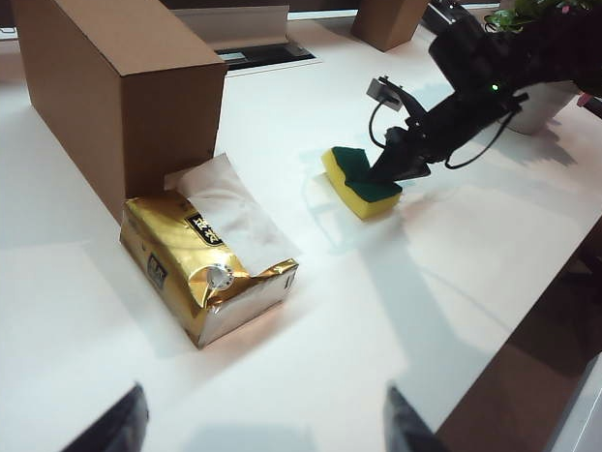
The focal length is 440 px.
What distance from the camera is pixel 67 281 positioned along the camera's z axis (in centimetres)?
38.3

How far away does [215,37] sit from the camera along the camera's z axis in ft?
2.547

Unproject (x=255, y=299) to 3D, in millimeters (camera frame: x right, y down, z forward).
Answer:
(-40, 64, 380)

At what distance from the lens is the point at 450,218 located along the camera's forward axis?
0.612 meters

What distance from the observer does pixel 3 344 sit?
13.08 inches

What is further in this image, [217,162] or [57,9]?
[217,162]

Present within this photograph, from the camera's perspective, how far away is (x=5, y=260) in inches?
14.93

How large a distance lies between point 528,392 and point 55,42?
4.985ft

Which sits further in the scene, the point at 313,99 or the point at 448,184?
the point at 313,99

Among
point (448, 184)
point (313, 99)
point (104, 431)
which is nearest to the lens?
point (104, 431)

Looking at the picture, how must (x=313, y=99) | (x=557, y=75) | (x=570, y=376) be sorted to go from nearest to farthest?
1. (x=557, y=75)
2. (x=313, y=99)
3. (x=570, y=376)

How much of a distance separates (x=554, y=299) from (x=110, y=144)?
1809mm

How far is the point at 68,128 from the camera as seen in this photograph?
45.1 centimetres

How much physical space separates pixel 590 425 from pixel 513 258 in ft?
0.716

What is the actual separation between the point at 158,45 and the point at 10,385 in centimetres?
27.7

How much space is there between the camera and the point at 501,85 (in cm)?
46.2

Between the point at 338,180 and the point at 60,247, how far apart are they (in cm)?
32.4

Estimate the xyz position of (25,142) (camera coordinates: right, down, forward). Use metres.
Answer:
(-0.298, -0.090, 0.483)

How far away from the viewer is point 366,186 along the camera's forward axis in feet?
1.832

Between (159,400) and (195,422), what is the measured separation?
33 millimetres

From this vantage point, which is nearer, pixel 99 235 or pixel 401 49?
pixel 99 235

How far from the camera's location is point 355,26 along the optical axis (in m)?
0.999

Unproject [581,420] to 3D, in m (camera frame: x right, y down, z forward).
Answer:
(0.283, 0.196, 0.439)
